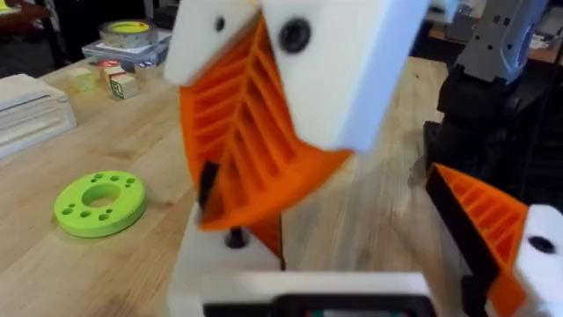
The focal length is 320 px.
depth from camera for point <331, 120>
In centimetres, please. 9.7 cm
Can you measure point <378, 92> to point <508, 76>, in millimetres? 384 mm
